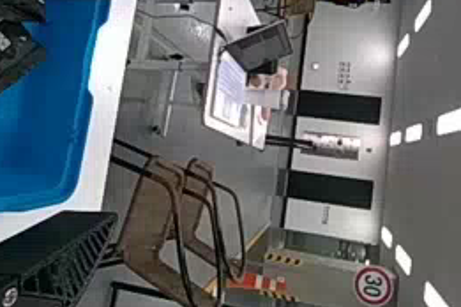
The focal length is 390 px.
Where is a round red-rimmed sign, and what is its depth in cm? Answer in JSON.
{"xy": [373, 277], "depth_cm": 450.7}
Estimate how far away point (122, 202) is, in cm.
212.9
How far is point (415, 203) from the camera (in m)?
6.50
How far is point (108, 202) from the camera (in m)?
1.99
